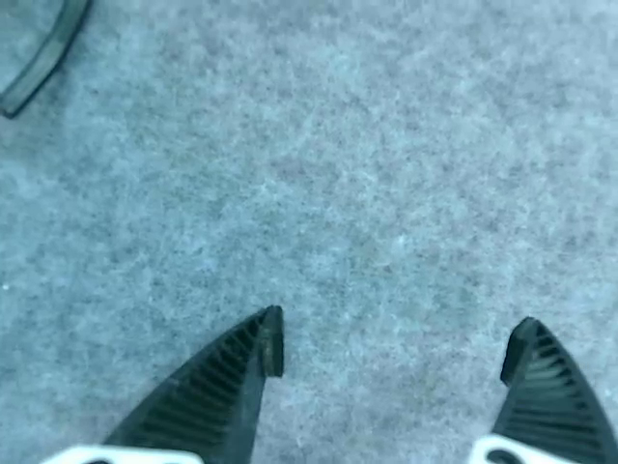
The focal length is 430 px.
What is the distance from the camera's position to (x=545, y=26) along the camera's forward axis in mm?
129

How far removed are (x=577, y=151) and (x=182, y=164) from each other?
115 millimetres

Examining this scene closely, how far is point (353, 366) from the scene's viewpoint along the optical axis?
4.83 inches

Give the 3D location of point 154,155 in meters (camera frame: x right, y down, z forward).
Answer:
(-0.044, -0.021, 0.116)

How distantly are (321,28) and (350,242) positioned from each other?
0.197 feet

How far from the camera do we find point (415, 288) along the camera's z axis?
0.409ft

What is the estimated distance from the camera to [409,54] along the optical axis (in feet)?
0.41

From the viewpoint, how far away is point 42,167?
0.11 m

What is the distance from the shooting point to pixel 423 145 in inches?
4.91

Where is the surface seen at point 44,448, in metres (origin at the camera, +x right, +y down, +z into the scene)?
(-0.072, 0.056, 0.113)

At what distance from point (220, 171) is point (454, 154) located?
6.6 cm

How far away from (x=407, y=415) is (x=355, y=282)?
41mm

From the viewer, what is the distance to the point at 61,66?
114mm

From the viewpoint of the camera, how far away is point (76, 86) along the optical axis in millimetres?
114

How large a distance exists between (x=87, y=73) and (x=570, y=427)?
5.33 inches

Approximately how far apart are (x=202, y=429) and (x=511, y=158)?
0.11 meters

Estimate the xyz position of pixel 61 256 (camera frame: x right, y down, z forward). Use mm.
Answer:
(-67, 6, 114)

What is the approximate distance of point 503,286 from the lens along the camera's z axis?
5.03 inches
